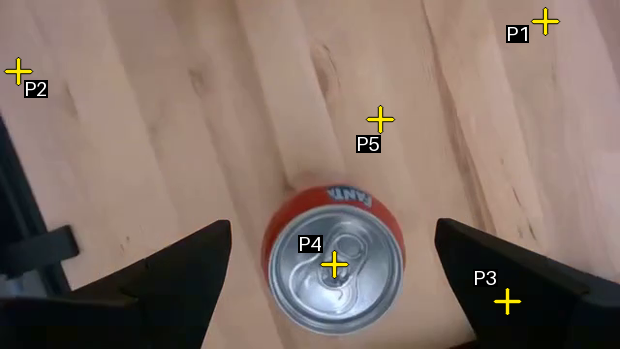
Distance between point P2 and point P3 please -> 332 millimetres
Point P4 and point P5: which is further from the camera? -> point P5
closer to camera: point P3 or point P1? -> point P3
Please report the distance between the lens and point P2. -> 236 millimetres
